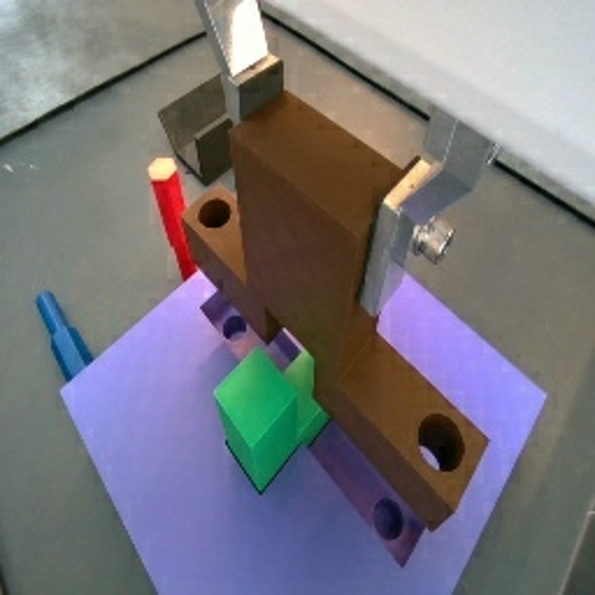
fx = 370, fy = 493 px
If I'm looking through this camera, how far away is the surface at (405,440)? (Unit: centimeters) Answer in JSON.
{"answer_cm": 15.9}
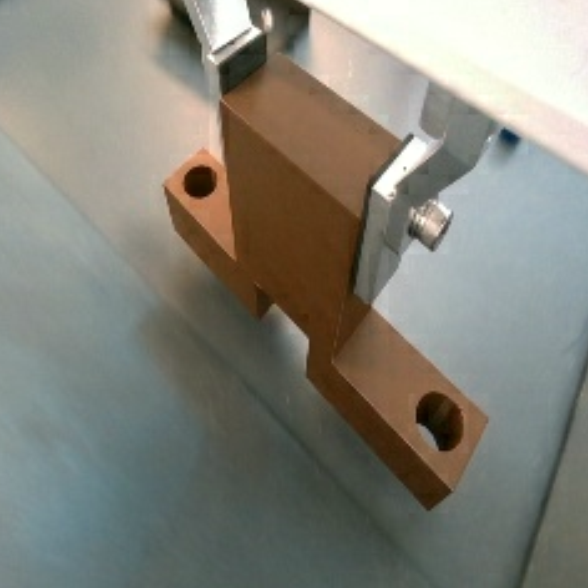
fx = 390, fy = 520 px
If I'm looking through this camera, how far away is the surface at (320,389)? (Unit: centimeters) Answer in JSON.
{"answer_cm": 19.2}
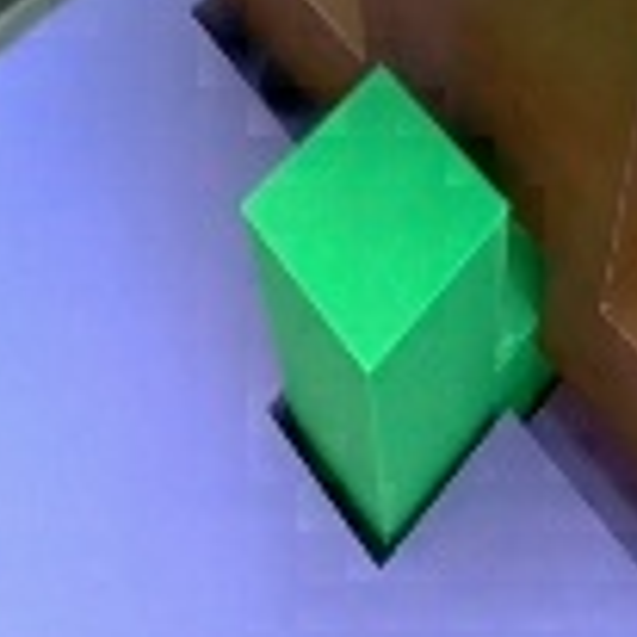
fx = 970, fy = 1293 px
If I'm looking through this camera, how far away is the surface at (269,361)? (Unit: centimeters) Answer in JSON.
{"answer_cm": 20.1}
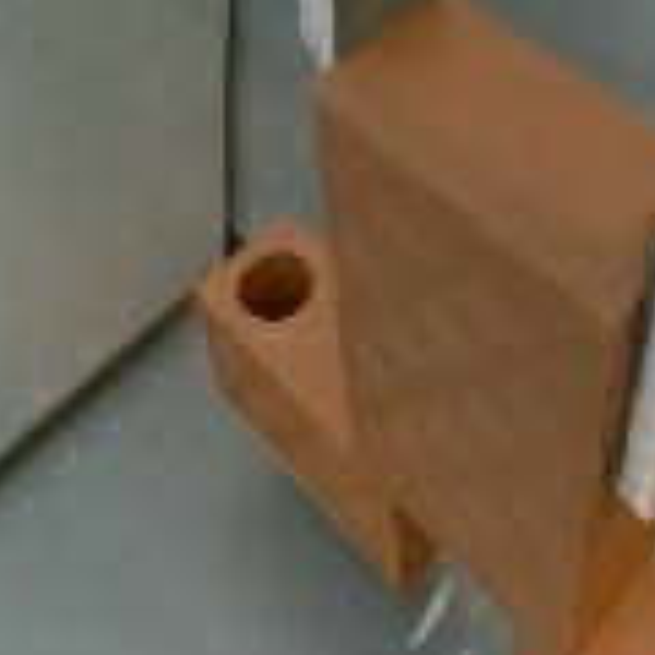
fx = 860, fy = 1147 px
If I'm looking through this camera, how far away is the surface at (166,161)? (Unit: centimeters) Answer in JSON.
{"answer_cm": 29.0}
